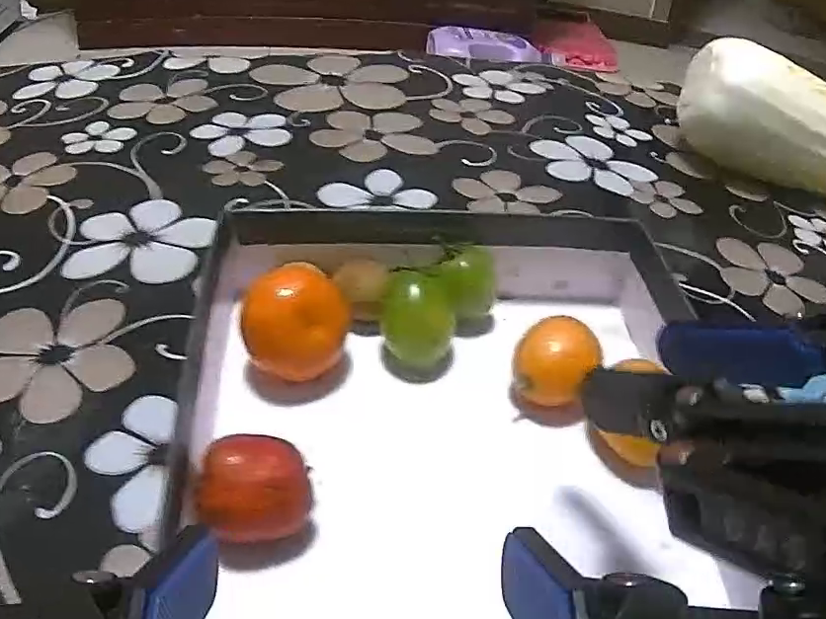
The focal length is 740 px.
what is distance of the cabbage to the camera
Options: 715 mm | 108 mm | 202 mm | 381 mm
381 mm
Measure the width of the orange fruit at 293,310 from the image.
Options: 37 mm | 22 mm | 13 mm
37 mm
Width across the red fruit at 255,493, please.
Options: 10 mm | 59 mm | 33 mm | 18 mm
33 mm
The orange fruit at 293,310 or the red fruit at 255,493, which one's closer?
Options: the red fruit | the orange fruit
the red fruit
